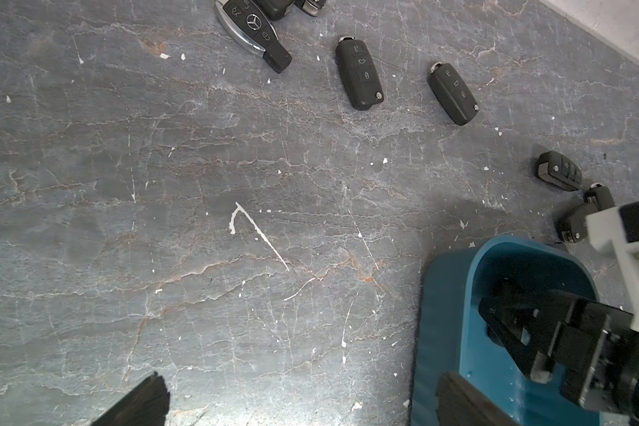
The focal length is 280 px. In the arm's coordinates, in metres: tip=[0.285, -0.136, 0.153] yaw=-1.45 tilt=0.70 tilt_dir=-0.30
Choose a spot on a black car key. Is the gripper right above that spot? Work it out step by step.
Black car key: at (357, 66)
Where the gripper would land: (245, 331)
Gap right in the picture ≈ 0.095 m
Gap up in the picture ≈ 0.224 m
Picture right, in the arm's axes = (cos(yaw), sin(yaw)) = (cos(-1.45), sin(-1.45)) = (0.121, -0.993)
Picture up, in the arm's axes = (-sin(yaw), cos(yaw)) = (0.993, 0.121)
Move = gap right × picture right + gap up × picture up = 0.095 × (0.121, -0.993) + 0.224 × (0.993, 0.121) = (0.234, -0.067) m
Goal = tip + move = (0.285, -0.136) + (0.234, -0.067) = (0.519, -0.203) m
Distance to move = √(0.234² + (-0.067)²) = 0.243 m
Lined up (within 0.02 m)? 0.243 ≥ 0.02, so no
